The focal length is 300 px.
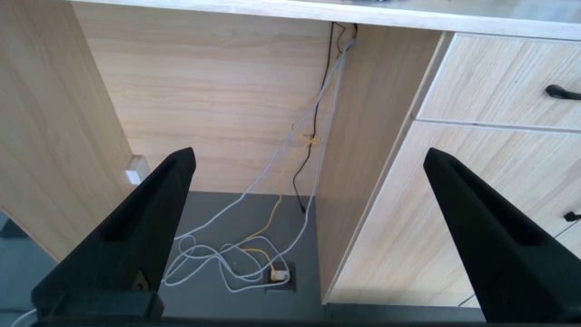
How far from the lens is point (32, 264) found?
12.05 inches

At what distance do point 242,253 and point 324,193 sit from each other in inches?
4.43

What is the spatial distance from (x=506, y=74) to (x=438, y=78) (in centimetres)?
2.6

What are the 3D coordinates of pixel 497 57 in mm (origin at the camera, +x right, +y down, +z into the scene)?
(76, -41, 107)

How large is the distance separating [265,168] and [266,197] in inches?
1.84

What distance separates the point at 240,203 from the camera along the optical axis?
0.370 metres

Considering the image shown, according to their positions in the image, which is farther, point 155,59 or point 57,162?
point 155,59

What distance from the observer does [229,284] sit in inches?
12.24

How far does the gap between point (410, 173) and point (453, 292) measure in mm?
173

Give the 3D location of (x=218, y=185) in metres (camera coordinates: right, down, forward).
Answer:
(-0.089, 0.020, 0.372)

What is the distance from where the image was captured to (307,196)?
1.252 ft

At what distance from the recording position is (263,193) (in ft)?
1.248

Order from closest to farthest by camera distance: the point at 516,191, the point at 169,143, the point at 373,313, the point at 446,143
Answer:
the point at 446,143 < the point at 516,191 < the point at 373,313 < the point at 169,143

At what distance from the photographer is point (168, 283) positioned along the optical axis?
305 mm

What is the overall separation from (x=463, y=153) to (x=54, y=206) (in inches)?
10.56

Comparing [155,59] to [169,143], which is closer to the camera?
[155,59]

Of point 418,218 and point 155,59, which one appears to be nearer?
point 418,218

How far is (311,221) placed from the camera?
0.364 metres

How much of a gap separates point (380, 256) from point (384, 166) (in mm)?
90

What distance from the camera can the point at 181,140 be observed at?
12.59 inches

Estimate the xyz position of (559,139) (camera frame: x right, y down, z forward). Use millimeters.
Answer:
(123, -14, 135)

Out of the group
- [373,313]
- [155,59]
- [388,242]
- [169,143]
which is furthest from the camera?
[169,143]

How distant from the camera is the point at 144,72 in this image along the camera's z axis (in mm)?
261
